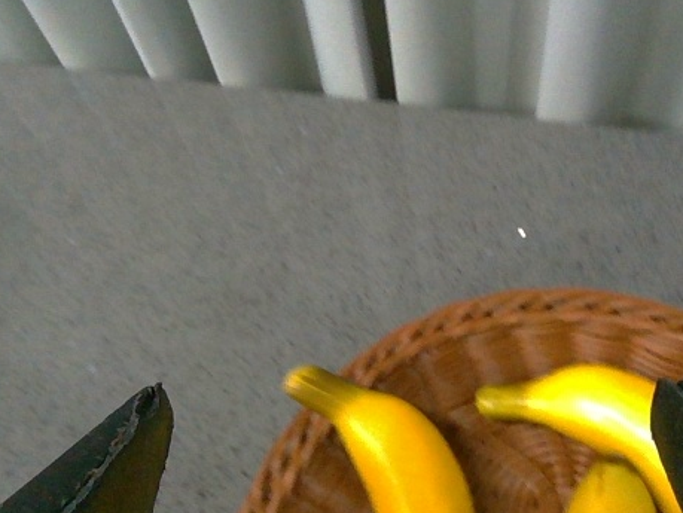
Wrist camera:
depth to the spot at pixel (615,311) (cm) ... 25.7
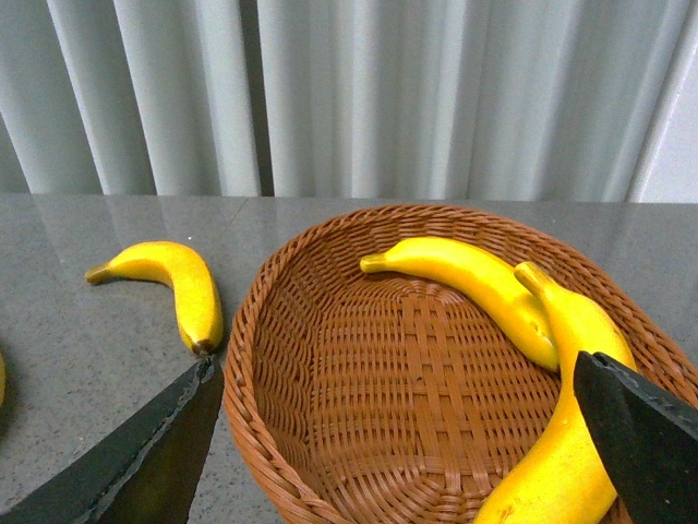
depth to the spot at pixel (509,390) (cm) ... 28.5
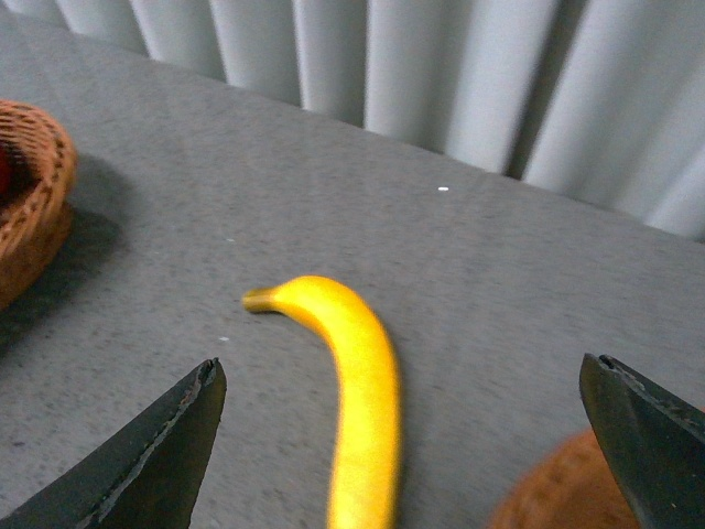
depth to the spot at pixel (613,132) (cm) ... 36.4
